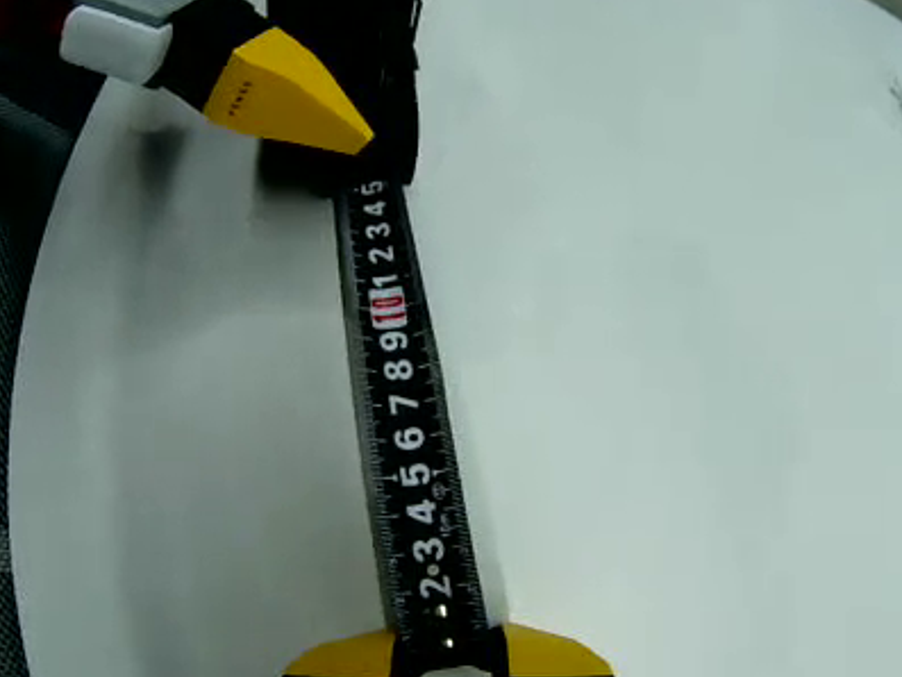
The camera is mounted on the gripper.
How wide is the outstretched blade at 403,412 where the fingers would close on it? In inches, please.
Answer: 0.9 inches.
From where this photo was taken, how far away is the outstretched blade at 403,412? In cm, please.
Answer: 12.1 centimetres.
